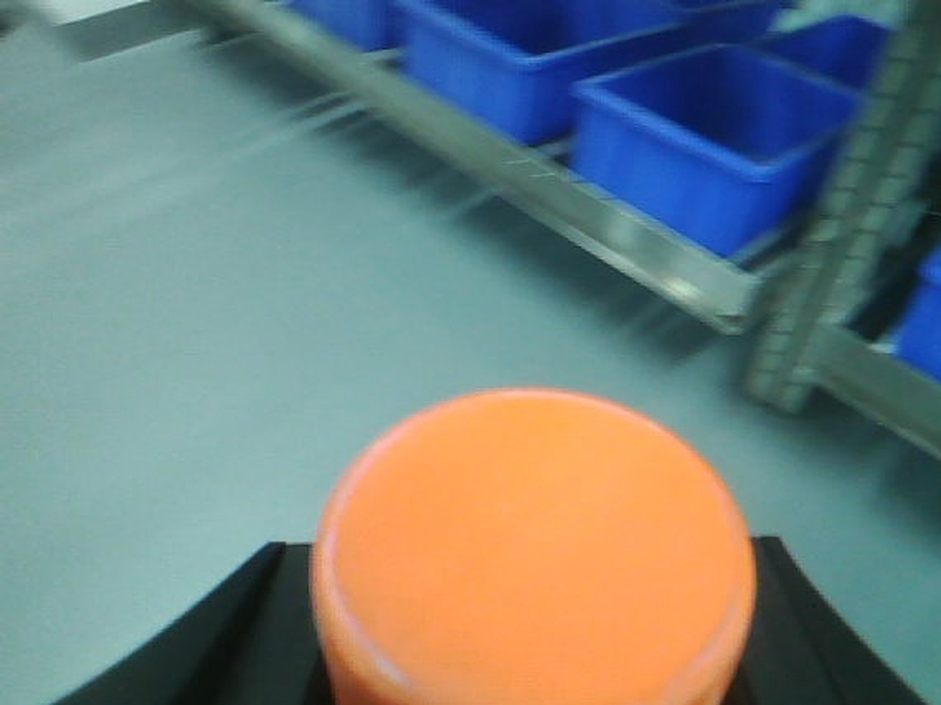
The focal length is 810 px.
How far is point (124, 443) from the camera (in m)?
1.412
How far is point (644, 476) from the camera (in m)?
0.101
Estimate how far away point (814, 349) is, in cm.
124.3
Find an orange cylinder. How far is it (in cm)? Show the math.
Pixel: (532, 547)
Opposite edges: (312, 590), (755, 590)
Span in pixels = 755 - 312 = 443 px
Physical span ≈ 4.8 cm
Distance from the camera = focal length · physical span / span in pixels = 810 · 4.8 / 443 = 8.8 cm
